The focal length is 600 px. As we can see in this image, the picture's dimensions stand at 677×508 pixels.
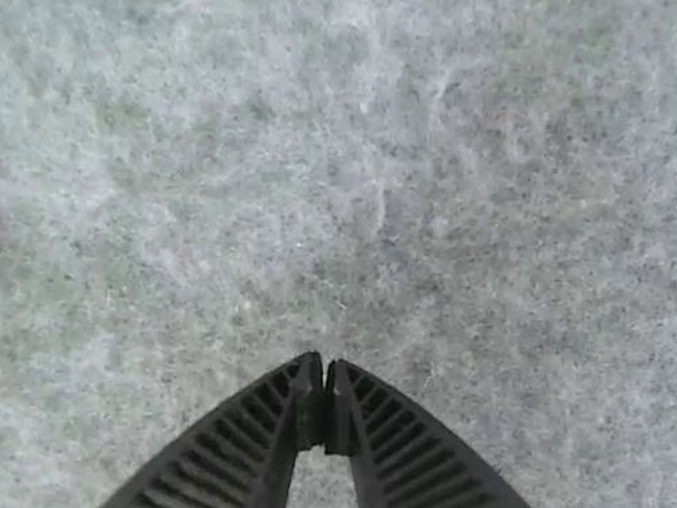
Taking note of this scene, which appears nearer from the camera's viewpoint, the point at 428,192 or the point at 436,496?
the point at 436,496

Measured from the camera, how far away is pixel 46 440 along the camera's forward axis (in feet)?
0.484

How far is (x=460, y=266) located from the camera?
6.00 inches

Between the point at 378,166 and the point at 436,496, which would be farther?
the point at 378,166

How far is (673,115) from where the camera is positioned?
0.507 ft

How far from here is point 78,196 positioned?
147mm

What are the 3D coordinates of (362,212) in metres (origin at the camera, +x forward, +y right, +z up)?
(0.151, 0.006, 0.010)

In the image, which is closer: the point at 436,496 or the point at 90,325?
the point at 436,496

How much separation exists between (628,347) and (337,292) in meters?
0.078

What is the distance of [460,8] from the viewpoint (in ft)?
0.495

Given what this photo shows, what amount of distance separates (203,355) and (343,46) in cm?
8.3

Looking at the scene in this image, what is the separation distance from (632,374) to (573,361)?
0.017m

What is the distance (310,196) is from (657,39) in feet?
0.321

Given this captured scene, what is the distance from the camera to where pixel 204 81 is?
148mm

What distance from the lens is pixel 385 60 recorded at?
0.493 feet

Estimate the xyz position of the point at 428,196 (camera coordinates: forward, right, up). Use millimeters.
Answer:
(151, 23, 14)

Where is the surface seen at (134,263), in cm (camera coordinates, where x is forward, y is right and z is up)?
(14.8, -4.9, -0.2)

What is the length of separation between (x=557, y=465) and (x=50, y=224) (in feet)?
0.458

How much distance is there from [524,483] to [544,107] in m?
0.097

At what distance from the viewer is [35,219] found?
0.483 feet

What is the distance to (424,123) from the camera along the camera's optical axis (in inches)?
5.94
